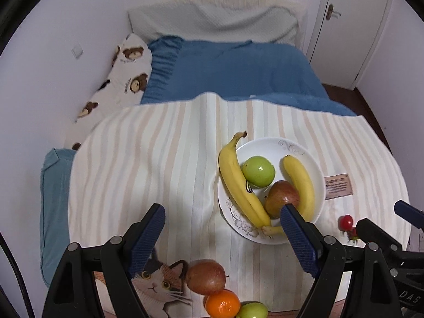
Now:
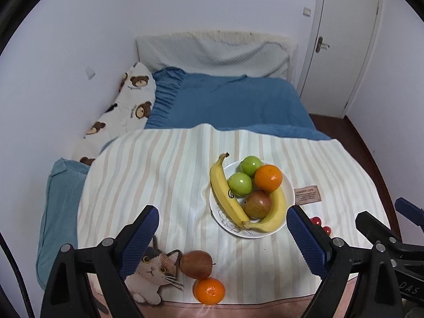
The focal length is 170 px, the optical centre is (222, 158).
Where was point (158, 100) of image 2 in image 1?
[155, 71]
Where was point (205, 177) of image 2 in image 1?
[212, 164]
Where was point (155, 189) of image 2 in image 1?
[148, 183]
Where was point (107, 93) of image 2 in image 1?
[99, 70]
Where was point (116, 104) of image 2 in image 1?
[109, 80]
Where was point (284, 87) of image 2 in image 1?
[294, 54]
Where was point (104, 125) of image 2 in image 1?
[96, 104]
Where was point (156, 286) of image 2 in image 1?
[161, 303]
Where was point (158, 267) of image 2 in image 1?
[160, 282]
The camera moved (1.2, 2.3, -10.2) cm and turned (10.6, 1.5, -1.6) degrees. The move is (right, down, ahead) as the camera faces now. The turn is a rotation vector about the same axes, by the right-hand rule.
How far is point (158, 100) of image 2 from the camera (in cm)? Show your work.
Match in image 1: (155, 71)
Lens distortion: too large to triangulate
Depth ≈ 117.3 cm
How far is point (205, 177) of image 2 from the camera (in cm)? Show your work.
Match in image 1: (212, 164)
Lens distortion: small
With the camera's turn undone = (212, 164) rotated by (-10.6, -1.5, 1.6) degrees = (207, 196)
Parallax in y = 196 − 177 = 19 px
Pixels from centre = 196 − 158 = 38 px
Depth = (focal length × move down − pixels from centre × move ahead) ÷ parallax = (170 × 2.3 − 38 × (-10.2)) ÷ 19 = (391 − (-387.6)) ÷ 19 = 778.6 ÷ 19 = 41.0 cm
